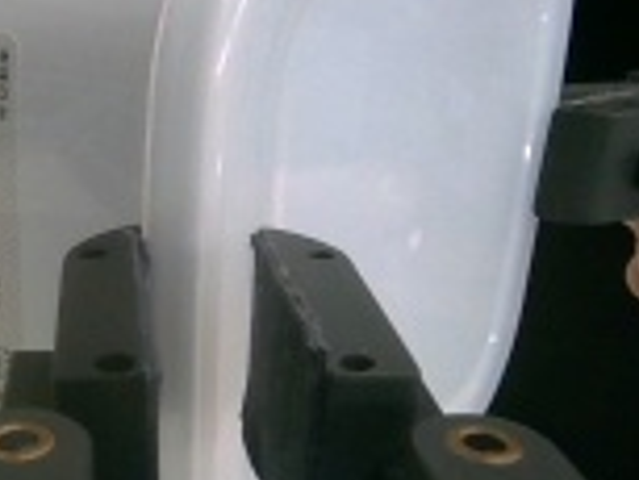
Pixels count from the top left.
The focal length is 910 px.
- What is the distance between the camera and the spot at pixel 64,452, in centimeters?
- From where the picture was taken, the spot at pixel 64,452 is about 6.8 cm away.
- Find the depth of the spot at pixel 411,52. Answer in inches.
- The depth of the spot at pixel 411,52 is 6.5 in.
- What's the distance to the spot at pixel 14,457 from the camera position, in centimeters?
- The z-distance from the camera to the spot at pixel 14,457 is 6.8 cm.
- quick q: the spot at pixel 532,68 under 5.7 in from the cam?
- No.
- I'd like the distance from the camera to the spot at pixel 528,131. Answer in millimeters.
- The distance from the camera to the spot at pixel 528,131 is 207 mm.
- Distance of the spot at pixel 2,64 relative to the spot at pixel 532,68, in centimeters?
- Taking depth into account, the spot at pixel 532,68 and the spot at pixel 2,64 are 11.5 cm apart.
